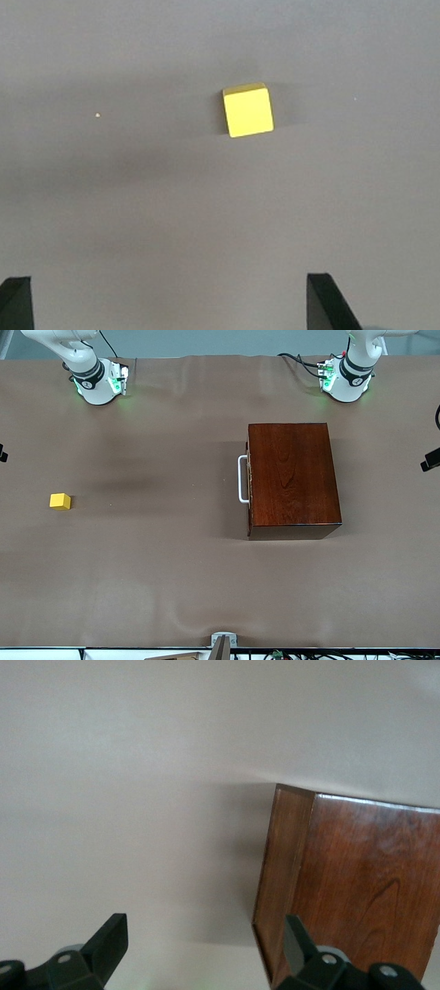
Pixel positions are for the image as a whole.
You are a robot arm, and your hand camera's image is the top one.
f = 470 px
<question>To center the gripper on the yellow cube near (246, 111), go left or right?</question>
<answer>right</answer>
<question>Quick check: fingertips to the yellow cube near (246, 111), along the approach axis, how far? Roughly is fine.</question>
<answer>15 in</answer>
